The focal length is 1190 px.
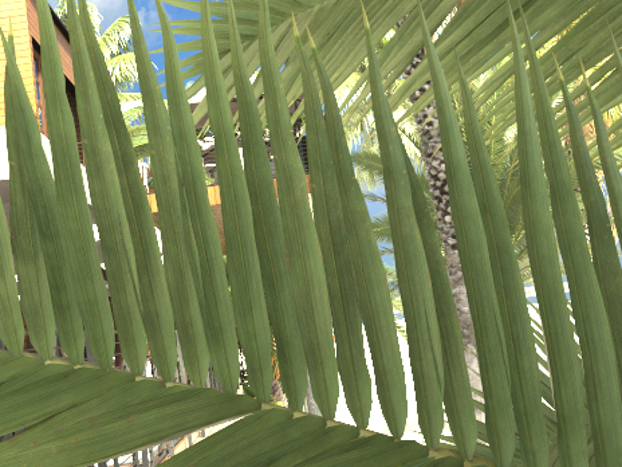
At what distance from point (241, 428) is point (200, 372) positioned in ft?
0.17

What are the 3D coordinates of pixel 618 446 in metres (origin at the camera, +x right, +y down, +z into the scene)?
(0.15, 0.10, 0.59)

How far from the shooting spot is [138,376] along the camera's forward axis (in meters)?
0.64

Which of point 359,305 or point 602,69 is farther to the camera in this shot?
point 602,69

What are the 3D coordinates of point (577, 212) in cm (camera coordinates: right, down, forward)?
(15, -1, 67)

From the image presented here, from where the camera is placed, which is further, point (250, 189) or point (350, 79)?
point (350, 79)

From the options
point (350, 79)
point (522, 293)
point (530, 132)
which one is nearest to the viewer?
point (522, 293)

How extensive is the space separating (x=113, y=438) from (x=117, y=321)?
112 millimetres

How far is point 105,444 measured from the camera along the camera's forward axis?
537 millimetres

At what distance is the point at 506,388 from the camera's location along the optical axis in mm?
612

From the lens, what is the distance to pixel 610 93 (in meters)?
1.35

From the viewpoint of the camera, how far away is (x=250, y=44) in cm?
201

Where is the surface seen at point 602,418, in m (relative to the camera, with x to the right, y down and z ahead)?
(0.14, 0.09, 0.60)

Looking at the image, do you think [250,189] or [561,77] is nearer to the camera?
[250,189]

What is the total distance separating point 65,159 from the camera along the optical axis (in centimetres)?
70

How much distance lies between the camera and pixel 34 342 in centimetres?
65

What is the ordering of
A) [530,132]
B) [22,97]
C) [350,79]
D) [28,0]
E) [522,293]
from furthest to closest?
1. [350,79]
2. [28,0]
3. [22,97]
4. [530,132]
5. [522,293]

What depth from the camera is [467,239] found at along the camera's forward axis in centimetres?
67

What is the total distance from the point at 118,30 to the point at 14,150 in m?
44.2

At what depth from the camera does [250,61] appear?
198 cm

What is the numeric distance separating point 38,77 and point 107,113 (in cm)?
2042

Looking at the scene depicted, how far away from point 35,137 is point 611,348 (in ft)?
1.22

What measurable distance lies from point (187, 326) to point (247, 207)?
0.25 feet
